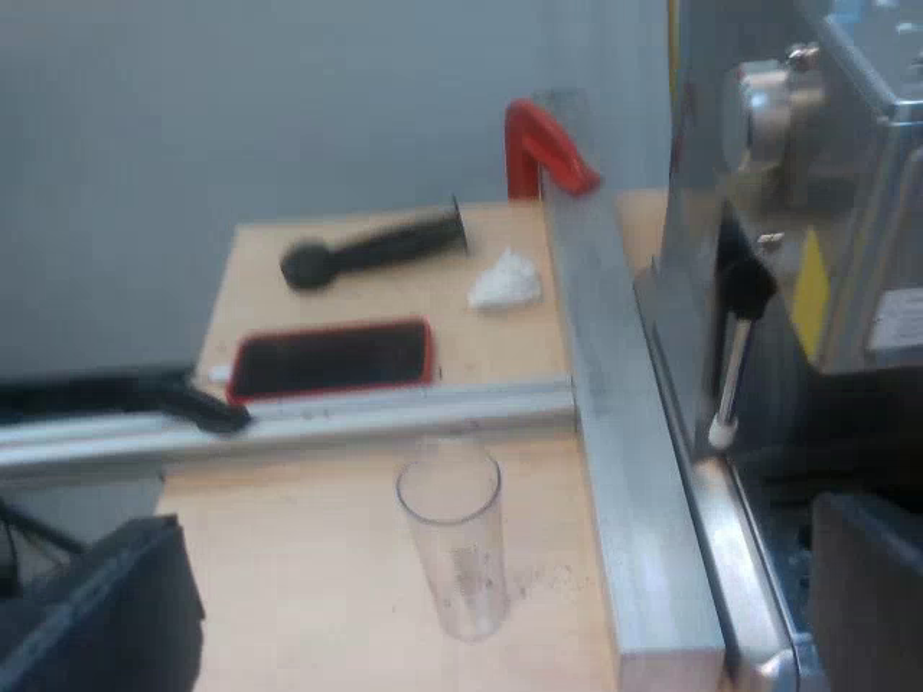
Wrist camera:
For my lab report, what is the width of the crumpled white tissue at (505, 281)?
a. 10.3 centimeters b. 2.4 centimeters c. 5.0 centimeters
c.
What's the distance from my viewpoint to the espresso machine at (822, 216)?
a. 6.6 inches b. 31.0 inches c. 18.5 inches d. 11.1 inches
d.
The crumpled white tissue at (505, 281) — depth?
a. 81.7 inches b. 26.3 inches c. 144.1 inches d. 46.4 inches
b.
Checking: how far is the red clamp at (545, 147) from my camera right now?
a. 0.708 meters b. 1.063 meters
a.
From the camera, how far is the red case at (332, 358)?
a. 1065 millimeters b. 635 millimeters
b.
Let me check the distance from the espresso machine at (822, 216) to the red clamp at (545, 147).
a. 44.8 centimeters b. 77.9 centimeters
a.
